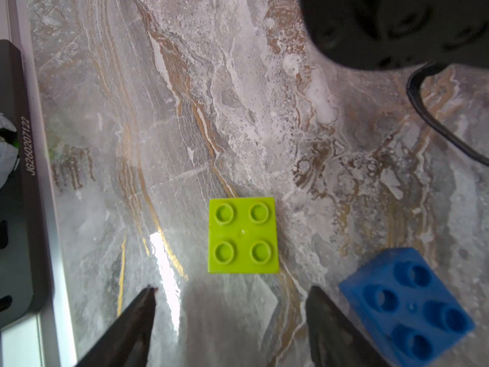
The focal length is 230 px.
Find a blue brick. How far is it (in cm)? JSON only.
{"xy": [415, 320], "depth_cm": 9.0}
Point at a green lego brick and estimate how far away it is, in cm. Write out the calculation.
Location: (241, 220)
Edge pixels: (208, 235), (276, 235)
Span in the image = 276 - 208 = 68 px
Physical span ~ 3.1 cm
Depth = focal length * physical span / span in the image = 230 * 3.1 / 68 = 10.5 cm
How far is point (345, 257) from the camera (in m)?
0.117
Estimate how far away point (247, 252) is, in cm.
10.5
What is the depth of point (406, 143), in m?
0.132
